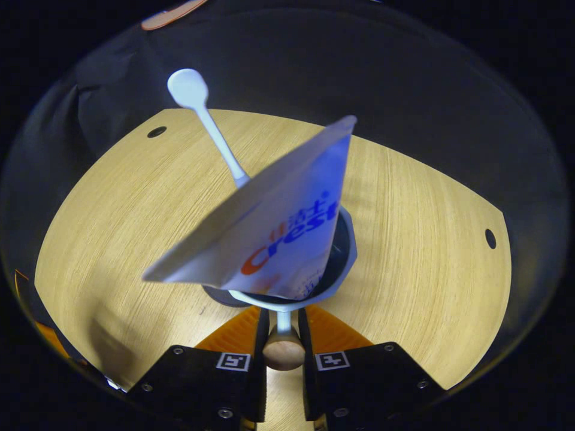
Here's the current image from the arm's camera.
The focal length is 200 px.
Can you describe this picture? A gripper with orange fingers is at a cup-like container holding a Crest toothpaste tube and a light-coloured stick with a rounded end, above a wood-grain table.
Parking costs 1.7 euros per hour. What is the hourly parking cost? 1.7 euros
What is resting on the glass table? The table looks like wood, not glass; a cup-like container is over it.
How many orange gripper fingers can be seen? There are two orange gripper fingers.
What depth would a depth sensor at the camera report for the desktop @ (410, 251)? 8.3 inches
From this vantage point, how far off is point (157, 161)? 11.3 inches
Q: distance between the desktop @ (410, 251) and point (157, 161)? 16.8 inches
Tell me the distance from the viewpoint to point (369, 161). 11.8 inches
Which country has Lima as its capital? Lima is the capital of Peru.
